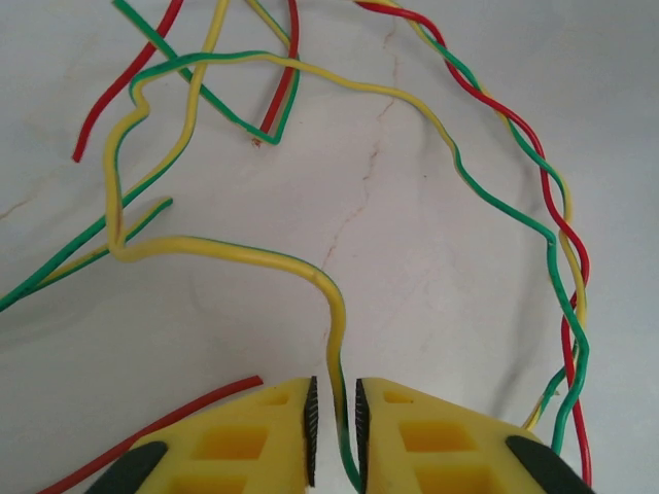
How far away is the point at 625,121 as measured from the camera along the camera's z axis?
7.37 inches

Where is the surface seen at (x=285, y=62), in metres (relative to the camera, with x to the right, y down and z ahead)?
(-0.017, -0.072, 0.158)

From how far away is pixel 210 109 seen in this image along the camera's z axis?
0.15 m

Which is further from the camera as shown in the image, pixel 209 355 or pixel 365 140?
pixel 365 140

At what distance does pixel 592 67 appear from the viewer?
19.1 centimetres

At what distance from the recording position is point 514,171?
169 mm

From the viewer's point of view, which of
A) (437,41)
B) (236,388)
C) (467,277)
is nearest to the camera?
(236,388)

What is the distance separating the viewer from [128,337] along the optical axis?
0.419 feet

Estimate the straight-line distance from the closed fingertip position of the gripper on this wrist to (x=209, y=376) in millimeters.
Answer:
54

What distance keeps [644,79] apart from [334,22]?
154mm

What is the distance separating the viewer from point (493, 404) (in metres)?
0.14

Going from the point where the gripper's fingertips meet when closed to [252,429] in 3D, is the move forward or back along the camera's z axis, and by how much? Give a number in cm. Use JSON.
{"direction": "back", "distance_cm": 2.2}

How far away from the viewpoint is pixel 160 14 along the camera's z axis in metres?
0.16

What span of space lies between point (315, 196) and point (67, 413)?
105 mm

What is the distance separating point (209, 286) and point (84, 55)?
0.320 feet

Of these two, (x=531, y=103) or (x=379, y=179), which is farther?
(x=531, y=103)

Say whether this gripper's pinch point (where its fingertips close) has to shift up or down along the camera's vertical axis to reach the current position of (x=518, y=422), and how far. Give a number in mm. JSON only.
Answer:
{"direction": "down", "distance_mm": 29}

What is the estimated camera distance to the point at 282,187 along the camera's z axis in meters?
0.15

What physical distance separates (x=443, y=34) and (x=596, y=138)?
84mm

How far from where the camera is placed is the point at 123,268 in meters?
0.13

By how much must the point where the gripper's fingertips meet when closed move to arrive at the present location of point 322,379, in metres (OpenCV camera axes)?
(-0.004, 0.010, 0.042)

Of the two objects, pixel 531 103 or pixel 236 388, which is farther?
pixel 531 103

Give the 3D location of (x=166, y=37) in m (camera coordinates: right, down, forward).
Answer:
(-0.063, -0.080, 0.154)

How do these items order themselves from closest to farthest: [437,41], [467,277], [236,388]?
1. [236,388]
2. [467,277]
3. [437,41]

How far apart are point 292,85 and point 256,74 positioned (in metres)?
0.01

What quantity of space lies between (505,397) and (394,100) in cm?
12.3

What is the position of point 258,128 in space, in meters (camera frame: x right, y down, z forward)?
(-0.027, -0.045, 0.152)
